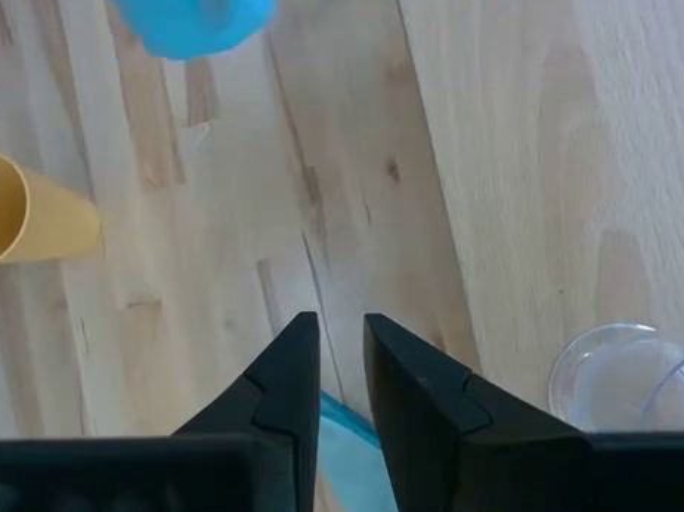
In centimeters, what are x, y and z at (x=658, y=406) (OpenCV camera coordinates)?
(13.9, 6.6, 22.2)

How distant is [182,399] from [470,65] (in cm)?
33.2

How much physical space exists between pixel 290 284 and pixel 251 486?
36.2cm

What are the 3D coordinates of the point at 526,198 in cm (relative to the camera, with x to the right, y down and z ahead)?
(8.8, -2.8, 23.8)

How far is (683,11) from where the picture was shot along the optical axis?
0.778ft

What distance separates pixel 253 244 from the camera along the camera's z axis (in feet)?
1.31

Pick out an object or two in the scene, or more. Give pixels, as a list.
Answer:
- clear cup (641, 378)

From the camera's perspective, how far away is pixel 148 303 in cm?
40.6

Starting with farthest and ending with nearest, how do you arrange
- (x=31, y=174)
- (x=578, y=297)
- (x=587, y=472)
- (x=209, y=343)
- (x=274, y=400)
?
1. (x=209, y=343)
2. (x=31, y=174)
3. (x=578, y=297)
4. (x=274, y=400)
5. (x=587, y=472)

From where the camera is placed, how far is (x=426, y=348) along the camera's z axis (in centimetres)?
8.9

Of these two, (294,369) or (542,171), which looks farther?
(542,171)

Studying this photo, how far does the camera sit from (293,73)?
16.01 inches

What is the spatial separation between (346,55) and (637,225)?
266mm

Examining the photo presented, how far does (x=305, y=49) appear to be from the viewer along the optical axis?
1.336ft

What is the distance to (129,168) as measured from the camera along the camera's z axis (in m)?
0.42

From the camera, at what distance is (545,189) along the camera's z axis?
23.8 cm

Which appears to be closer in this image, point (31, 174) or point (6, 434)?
point (31, 174)

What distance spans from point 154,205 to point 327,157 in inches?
6.22
